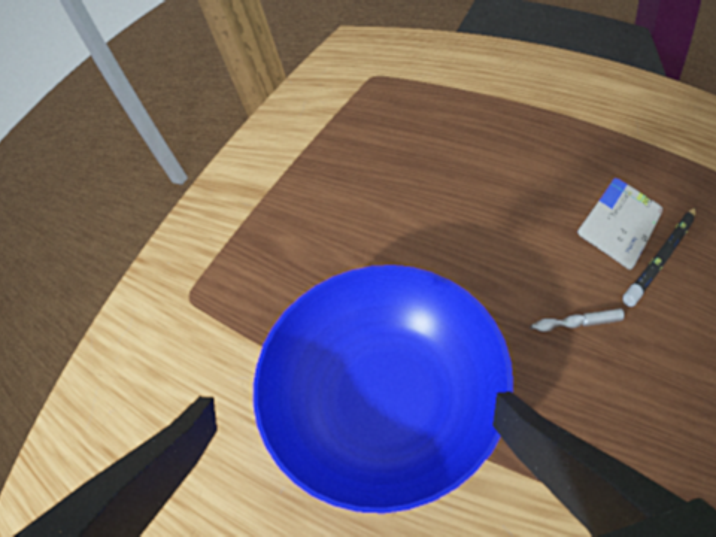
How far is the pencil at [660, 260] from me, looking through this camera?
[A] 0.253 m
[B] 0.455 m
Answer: [A]
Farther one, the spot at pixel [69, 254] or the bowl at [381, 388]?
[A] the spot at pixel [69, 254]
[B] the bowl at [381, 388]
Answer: [A]
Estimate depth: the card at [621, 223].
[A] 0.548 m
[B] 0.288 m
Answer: [B]
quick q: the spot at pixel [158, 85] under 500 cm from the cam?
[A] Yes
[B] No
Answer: [A]
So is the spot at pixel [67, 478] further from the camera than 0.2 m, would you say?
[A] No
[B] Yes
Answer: [B]
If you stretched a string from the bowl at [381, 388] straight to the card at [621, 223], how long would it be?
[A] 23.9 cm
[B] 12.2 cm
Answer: [A]
